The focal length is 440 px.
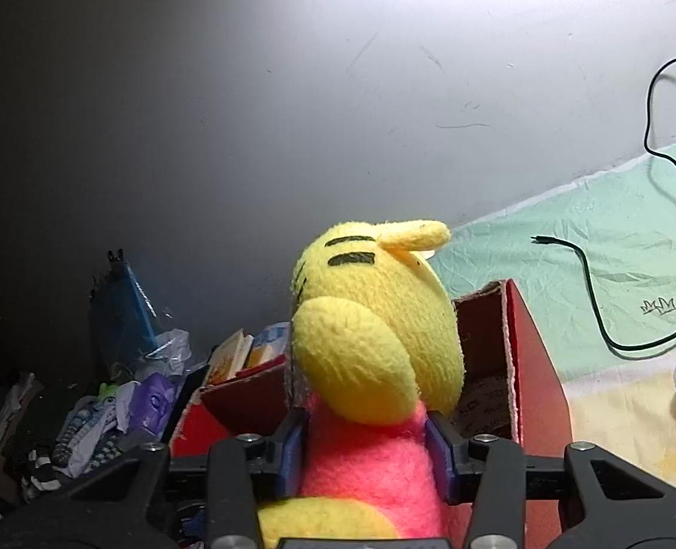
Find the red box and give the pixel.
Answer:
[538,366]

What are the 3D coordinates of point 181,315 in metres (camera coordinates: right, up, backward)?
(-0.334, -0.083, -0.903)

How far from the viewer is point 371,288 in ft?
0.377

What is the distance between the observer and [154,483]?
0.070m

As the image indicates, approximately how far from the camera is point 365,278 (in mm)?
117

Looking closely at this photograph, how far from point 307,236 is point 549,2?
19.13 inches

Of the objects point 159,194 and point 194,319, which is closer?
point 159,194

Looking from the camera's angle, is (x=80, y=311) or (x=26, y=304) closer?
(x=80, y=311)

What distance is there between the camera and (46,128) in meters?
0.715

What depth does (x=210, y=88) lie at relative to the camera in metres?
0.584

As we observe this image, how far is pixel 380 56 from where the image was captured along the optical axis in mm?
495

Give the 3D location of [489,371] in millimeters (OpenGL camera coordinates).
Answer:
(101, -64, -280)

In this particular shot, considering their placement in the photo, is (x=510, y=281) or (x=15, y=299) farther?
(x=15, y=299)

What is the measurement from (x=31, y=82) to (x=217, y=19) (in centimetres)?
46.1

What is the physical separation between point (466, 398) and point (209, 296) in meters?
0.659

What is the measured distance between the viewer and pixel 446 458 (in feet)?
0.297

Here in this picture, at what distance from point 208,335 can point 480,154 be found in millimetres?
649

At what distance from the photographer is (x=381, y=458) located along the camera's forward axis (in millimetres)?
96
